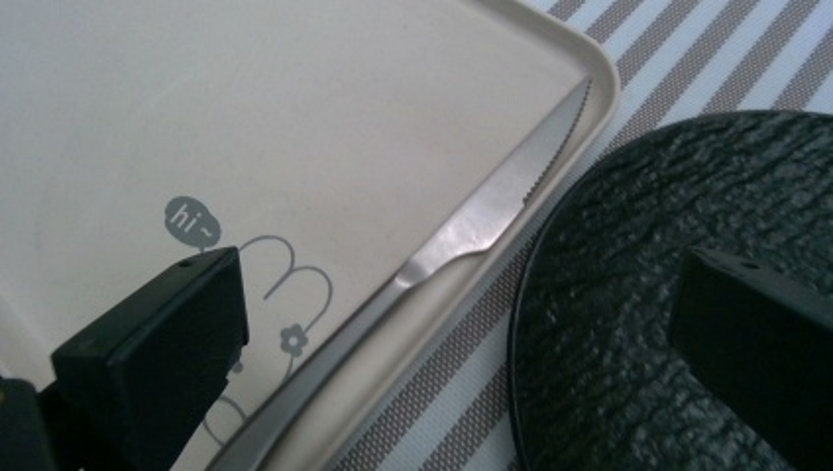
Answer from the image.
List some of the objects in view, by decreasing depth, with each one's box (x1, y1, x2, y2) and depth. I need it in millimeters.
1. beige tray: [0, 0, 619, 469], 200 mm
2. silver table knife: [208, 78, 589, 471], 180 mm
3. black textured plate: [509, 112, 833, 469], 144 mm

